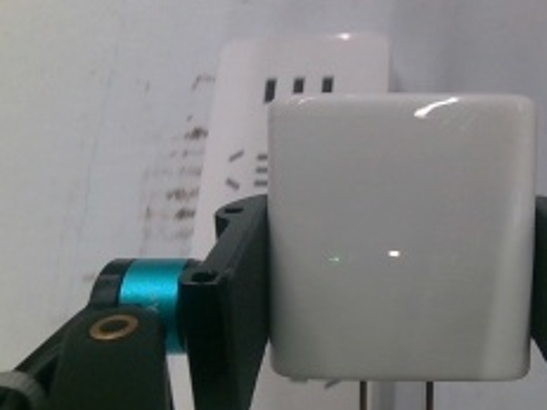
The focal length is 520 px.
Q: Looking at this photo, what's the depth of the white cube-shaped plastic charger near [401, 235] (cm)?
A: 8.4 cm
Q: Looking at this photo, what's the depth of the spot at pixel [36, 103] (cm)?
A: 33.4 cm
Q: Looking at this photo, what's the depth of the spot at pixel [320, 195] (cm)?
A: 8.7 cm
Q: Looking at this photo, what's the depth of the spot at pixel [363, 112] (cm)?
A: 8.7 cm
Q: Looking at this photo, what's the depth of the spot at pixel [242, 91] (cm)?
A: 25.7 cm
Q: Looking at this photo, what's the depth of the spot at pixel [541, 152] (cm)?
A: 23.0 cm
